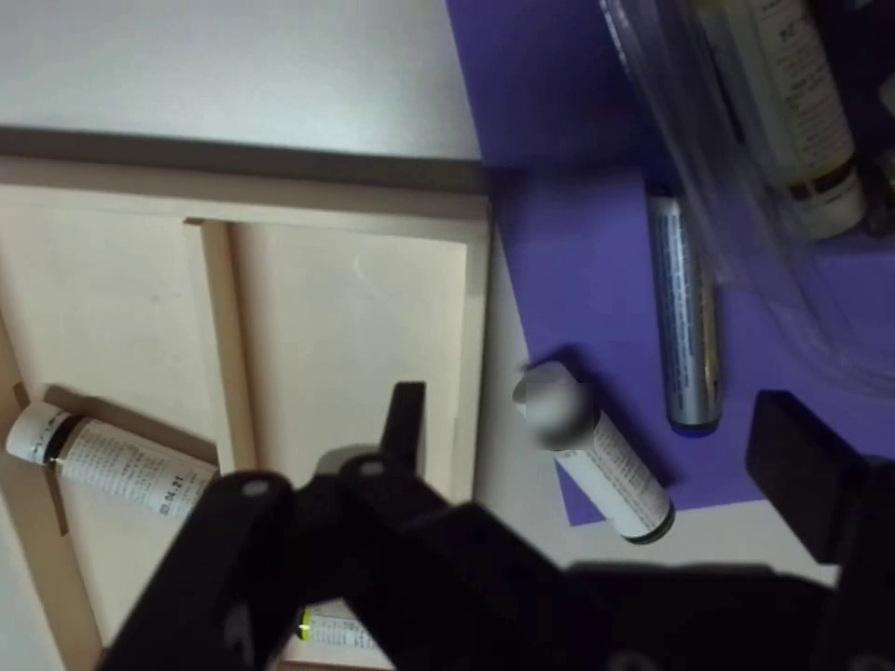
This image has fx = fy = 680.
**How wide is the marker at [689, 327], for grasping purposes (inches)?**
0.7 in.

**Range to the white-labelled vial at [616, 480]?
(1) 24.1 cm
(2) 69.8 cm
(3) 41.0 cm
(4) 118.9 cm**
1

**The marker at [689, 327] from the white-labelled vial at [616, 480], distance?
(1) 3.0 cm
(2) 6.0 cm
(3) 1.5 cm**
2

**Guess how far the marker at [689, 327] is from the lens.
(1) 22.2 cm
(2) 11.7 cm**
1

